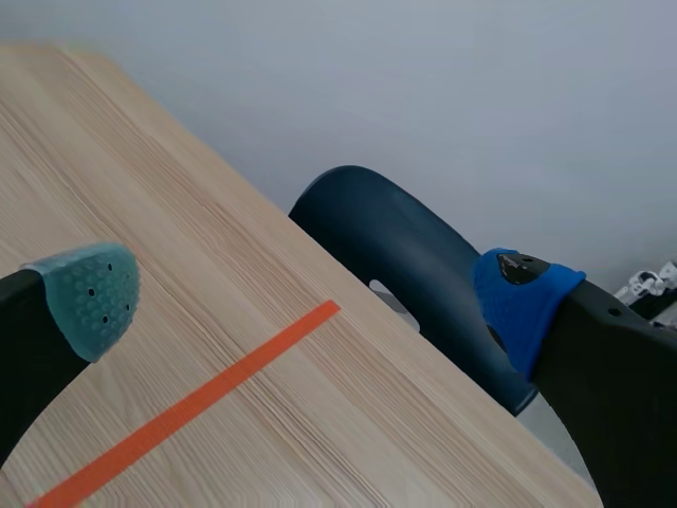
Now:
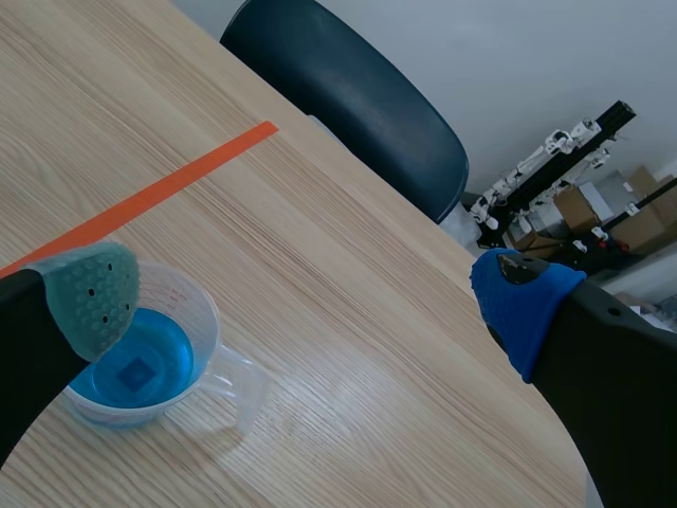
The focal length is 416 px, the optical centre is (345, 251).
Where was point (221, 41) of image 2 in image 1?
[290, 215]
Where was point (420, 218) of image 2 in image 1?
[496, 411]
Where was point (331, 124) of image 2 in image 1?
[396, 292]
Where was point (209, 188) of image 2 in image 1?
[263, 385]
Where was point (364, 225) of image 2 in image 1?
[430, 423]
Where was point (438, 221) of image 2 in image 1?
[516, 413]
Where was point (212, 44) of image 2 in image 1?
[281, 219]
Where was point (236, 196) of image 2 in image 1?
[291, 393]
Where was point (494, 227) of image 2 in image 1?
hidden
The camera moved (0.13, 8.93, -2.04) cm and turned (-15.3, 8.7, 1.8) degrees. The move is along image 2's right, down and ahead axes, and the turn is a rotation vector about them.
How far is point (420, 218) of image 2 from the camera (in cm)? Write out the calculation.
Match in image 1: (496, 411)
Lens distortion: small
With the camera's turn undone = (496, 411) rotated by (15.3, -8.7, -1.8) degrees = (424, 285)
Parallax in y = 285 − 218 = 67 px
Pixels from centre = 285 − 251 = 34 px
Depth = (focal length × move down − pixels from centre × move ahead) / parallax = (416 × 8.93 − 34 × (-2.04)) / 67 = (3714.88 − (-69.36)) / 67 = 3784.24 / 67 = 56.5 cm
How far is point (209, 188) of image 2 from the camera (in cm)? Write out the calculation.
Match in image 1: (263, 385)
Lens distortion: small
With the camera's turn undone = (263, 385) rotated by (15.3, -8.7, -1.8) degrees = (203, 276)
Parallax in y = 276 − 188 = 88 px
Pixels from centre = 276 − 251 = 25 px
Depth = (focal length × move down − pixels from centre × move ahead) / parallax = (416 × 8.93 − 25 × (-2.04)) / 88 = (3714.88 − (-51)) / 88 = 3765.88 / 88 = 42.8 cm
